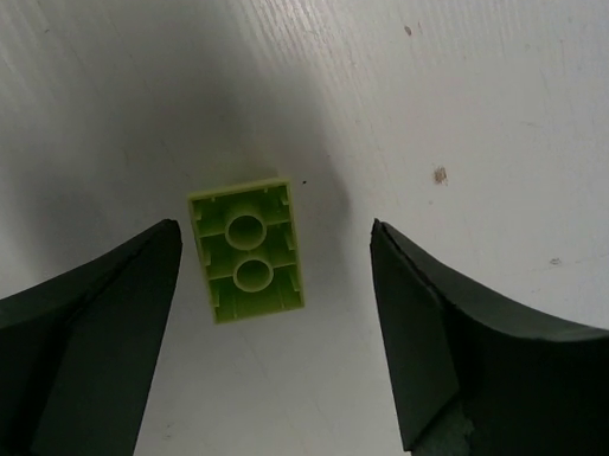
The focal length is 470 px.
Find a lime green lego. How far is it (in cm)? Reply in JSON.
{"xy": [244, 233], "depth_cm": 14.9}
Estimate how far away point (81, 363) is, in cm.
8.1
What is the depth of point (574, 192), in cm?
19.1
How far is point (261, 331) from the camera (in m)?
0.19
